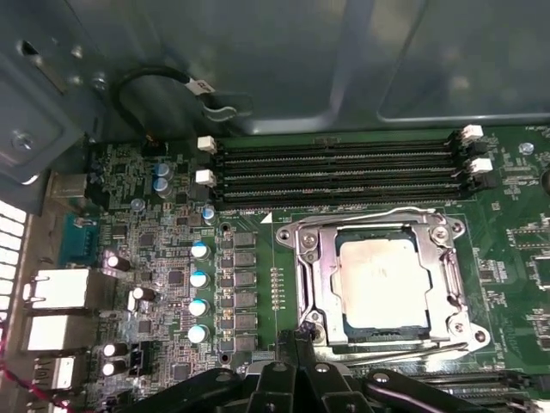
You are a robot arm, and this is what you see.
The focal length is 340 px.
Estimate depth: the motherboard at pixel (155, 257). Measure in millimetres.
It's 185 mm away.

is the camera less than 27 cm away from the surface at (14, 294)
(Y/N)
Y

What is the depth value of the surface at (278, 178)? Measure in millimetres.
196 mm or so.

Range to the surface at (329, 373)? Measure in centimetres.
10.6 cm.

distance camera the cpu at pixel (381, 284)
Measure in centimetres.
Roughly 17.0 cm.

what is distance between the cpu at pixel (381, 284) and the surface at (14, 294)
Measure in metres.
About 0.167 m apart.

